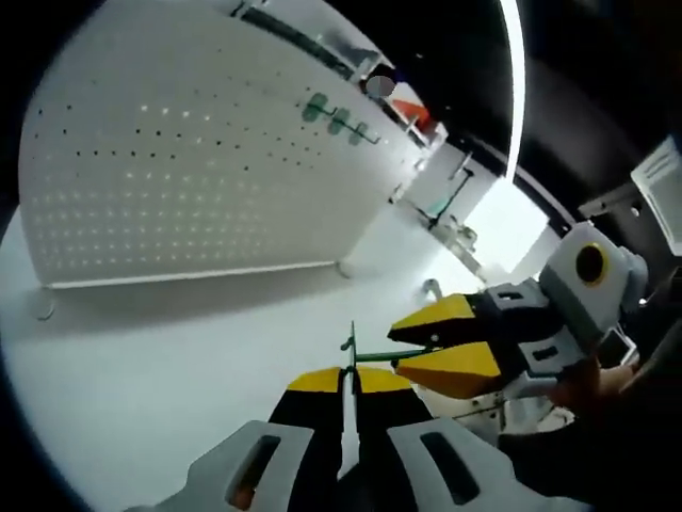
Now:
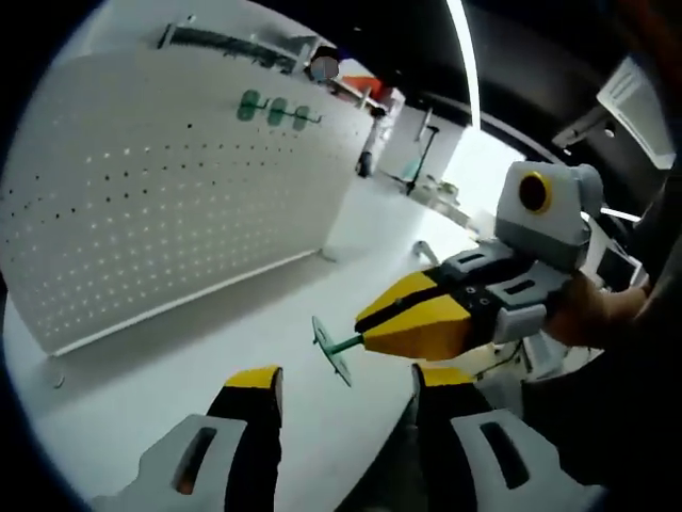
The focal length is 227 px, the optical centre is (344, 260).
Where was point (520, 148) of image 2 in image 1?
[546, 210]
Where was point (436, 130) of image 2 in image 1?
[471, 174]
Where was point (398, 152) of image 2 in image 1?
[428, 186]
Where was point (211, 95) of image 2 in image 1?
[283, 86]
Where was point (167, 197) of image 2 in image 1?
[213, 172]
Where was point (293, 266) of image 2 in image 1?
[309, 272]
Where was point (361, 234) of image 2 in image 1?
[378, 258]
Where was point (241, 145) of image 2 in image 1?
[297, 144]
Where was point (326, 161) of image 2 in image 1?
[368, 181]
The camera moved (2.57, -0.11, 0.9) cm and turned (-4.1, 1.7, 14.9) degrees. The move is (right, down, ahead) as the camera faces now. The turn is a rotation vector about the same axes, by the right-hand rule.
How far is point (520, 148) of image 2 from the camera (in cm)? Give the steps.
Match in image 1: (546, 210)
Lens distortion: too large to triangulate
Depth by eye ≈ 365.6 cm
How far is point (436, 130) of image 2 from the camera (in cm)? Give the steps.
Match in image 1: (471, 174)
Lens distortion: too large to triangulate
Depth by eye ≈ 179.4 cm
